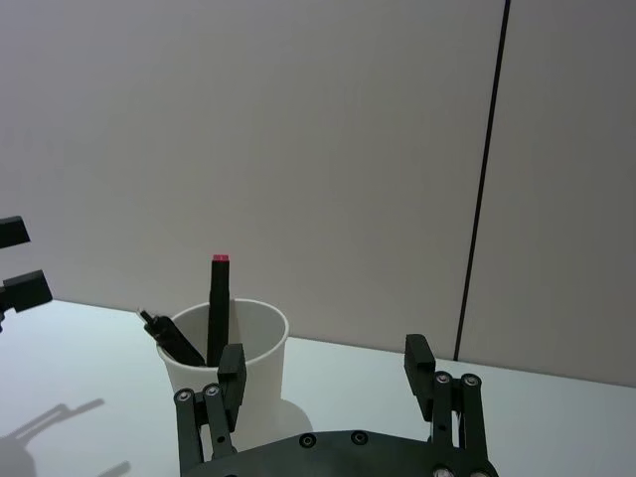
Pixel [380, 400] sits 14.2 inches from the camera.
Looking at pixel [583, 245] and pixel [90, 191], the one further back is pixel [90, 191].
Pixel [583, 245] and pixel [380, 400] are 9.1 inches apart.
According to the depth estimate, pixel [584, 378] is 15.1 inches from the camera.
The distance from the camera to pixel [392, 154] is 14.4 inches.
